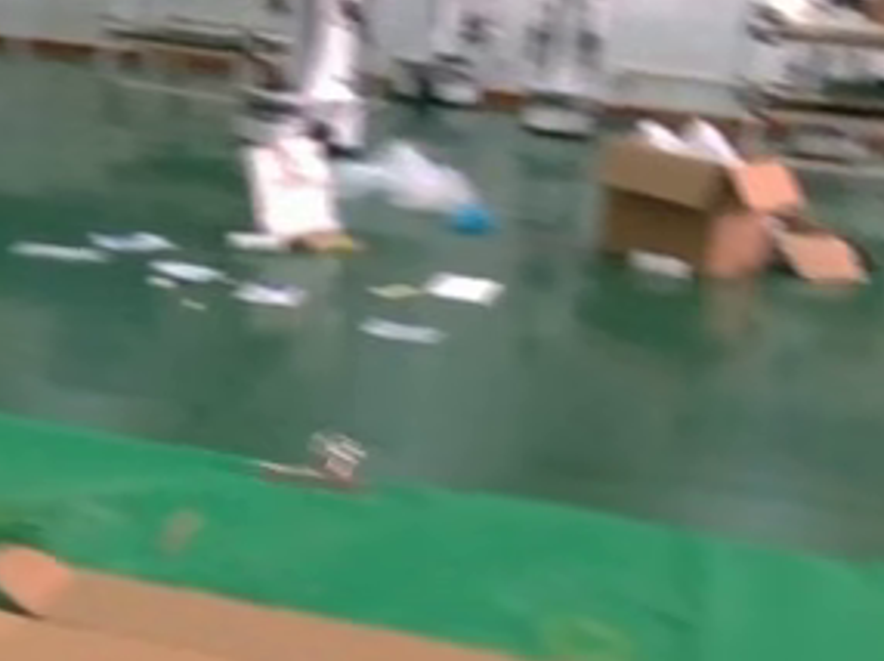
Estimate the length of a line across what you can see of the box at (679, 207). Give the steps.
Physical size ≈ 57.0 cm
Opposite edges: (603, 194), (767, 224)
Apparent size = √((767 - 603)² + (224 - 194)²) = 167 px
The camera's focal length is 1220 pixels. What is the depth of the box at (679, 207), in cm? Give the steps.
Depth = focal length × physical size / apparent size = 1220 × 57.0 / 167 = 416.4 cm
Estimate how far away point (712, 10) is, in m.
5.56
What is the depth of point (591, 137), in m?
5.85
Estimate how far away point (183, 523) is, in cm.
69.7
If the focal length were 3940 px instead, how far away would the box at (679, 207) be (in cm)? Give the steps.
Depth = focal length × physical size / apparent size = 3940 × 57.0 / 167 = 1344.8 cm
